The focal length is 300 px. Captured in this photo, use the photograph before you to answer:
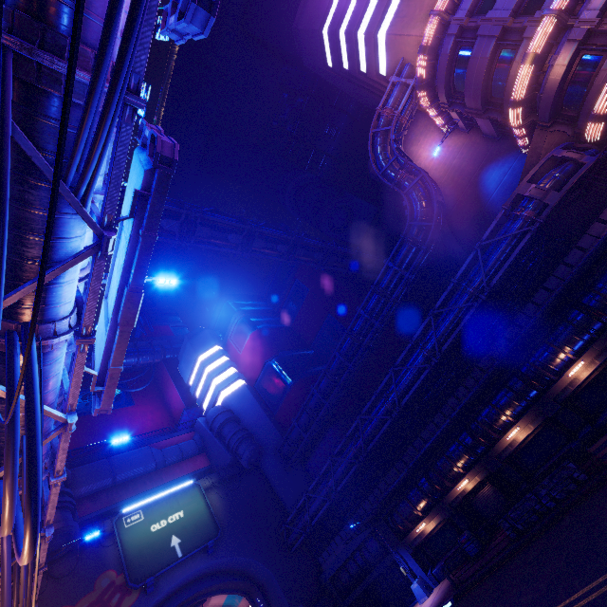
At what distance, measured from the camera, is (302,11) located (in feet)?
109

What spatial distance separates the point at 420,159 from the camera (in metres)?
31.8

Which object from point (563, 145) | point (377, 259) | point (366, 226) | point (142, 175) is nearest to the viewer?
point (142, 175)

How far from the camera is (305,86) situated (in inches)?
2327

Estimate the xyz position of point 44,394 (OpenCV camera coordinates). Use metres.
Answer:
(-6.12, 2.14, 7.16)

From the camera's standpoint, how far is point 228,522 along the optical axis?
29141 mm

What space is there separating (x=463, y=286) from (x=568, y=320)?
18.5 feet

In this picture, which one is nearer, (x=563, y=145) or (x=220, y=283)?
(x=563, y=145)

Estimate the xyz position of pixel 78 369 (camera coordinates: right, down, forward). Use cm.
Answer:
(-529, 155, 712)

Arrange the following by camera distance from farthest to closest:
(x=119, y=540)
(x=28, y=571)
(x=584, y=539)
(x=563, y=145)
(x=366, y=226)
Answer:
(x=366, y=226) > (x=119, y=540) > (x=563, y=145) > (x=584, y=539) > (x=28, y=571)

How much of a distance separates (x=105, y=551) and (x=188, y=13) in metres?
33.3

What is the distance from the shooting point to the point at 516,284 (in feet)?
59.6

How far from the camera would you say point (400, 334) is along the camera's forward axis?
35844mm

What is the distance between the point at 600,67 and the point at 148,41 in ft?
79.2

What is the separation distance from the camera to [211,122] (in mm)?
61500

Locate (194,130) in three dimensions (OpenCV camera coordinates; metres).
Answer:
(-21.78, -34.72, 60.88)

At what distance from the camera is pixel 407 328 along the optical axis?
3700 centimetres

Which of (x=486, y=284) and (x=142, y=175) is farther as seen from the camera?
(x=486, y=284)

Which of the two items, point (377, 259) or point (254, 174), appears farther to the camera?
point (254, 174)

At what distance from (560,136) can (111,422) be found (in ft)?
190

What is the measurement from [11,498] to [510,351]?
18.9m

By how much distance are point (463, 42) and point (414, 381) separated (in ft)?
79.9

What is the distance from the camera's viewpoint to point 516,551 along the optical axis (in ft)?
49.4
